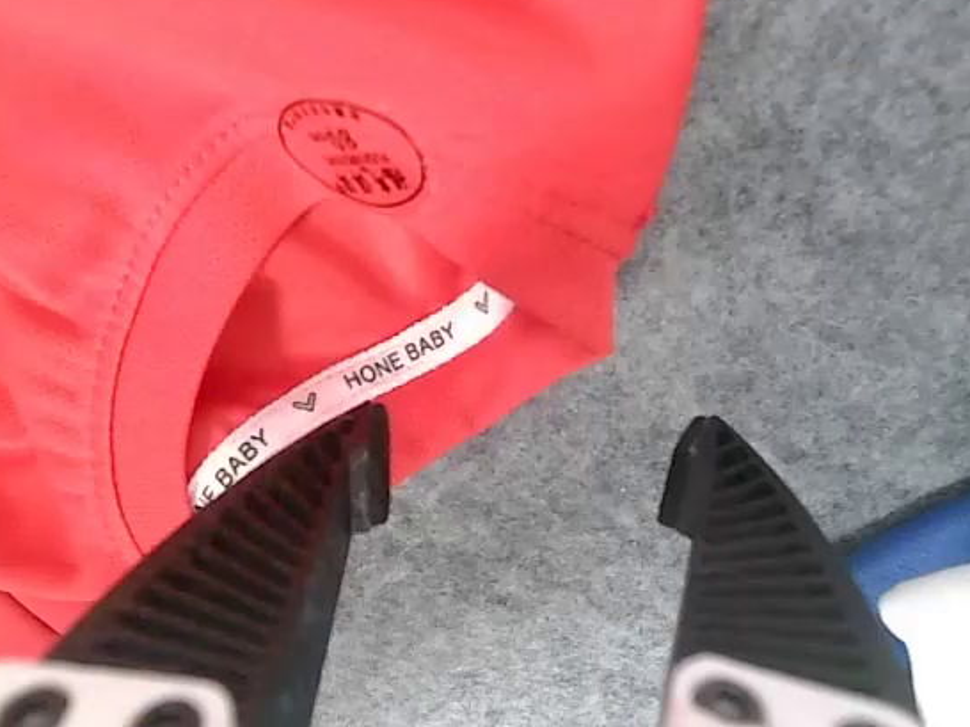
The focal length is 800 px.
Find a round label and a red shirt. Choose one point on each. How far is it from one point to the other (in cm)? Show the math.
Round label: at (341, 141), depth ≈ 14.2 cm
Red shirt: at (125, 70), depth ≈ 14.1 cm
Gap across the image ≈ 4.0 cm
Depth gap = 14.2 - 14.1 = 0.1 cm
Distance = sqrt(gap across the image^2 + depth gap^2) = sqrt(4.0^2 + 0.1^2) = 4.0 cm
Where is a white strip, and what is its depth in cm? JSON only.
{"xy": [473, 317], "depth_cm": 16.0}
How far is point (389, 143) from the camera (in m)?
0.140
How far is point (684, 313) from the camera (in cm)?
16.0
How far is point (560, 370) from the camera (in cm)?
16.7
